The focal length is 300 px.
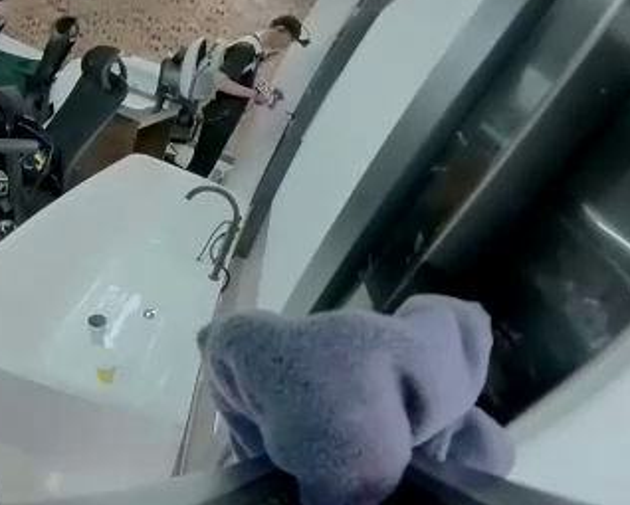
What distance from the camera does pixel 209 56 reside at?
5.886 ft

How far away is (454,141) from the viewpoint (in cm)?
15.3

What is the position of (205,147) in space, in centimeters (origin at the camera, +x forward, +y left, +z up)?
(212.6, 79.5, 76.9)

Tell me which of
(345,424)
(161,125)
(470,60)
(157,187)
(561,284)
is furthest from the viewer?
(161,125)

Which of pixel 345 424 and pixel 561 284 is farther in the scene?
pixel 561 284

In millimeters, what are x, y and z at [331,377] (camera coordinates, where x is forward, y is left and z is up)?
(77, -4, -34)

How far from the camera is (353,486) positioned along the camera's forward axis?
6.7 centimetres

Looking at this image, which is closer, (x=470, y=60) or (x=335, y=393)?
(x=335, y=393)

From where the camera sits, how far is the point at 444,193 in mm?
146

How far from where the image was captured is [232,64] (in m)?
1.83

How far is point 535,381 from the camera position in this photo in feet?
0.30

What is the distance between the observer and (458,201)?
0.441 feet

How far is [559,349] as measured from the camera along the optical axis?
0.09 m

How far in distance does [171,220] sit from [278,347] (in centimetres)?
173.5

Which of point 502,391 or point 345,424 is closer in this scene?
point 345,424

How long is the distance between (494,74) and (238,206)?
3.363 ft

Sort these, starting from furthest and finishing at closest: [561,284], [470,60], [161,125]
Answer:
[161,125]
[470,60]
[561,284]

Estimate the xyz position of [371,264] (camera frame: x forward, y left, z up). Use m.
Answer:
(0.187, -0.036, -0.007)

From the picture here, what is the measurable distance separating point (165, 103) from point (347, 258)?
241.2 centimetres

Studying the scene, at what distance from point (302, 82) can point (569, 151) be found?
8.695 feet

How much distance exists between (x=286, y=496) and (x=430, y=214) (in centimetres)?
14.2

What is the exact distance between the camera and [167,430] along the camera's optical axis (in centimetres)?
65.5
